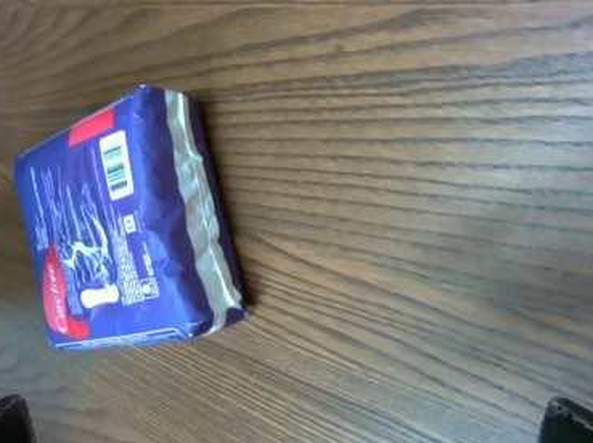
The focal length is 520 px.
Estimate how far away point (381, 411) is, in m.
0.26
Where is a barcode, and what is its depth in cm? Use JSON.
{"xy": [114, 142], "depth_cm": 26.2}
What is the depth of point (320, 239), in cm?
26.9
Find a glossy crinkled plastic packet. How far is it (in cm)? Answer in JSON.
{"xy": [124, 219], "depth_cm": 26.4}
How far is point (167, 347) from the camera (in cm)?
34.0
